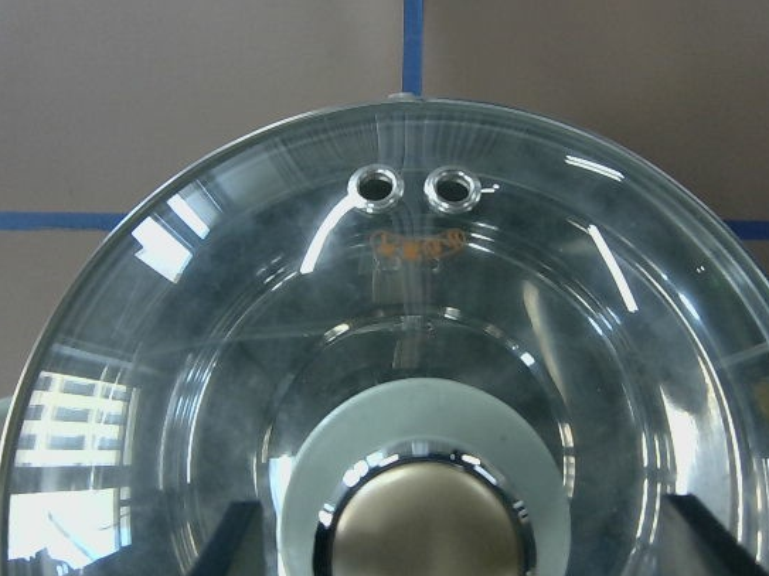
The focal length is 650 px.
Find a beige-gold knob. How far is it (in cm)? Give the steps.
Position in the image: (426, 539)
Edge pixels: (334, 535), (519, 535)
Size in pixels = 519 - 334 = 185 px
Actual size ≈ 3.6 cm
Distance from the camera = focal length * actual size / size in pixels = 650 * 3.6 / 185 = 12.6 cm
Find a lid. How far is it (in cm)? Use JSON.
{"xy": [439, 266], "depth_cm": 20.3}
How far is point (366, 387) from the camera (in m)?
0.202
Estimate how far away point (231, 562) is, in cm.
11.6
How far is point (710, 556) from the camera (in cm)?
11.8
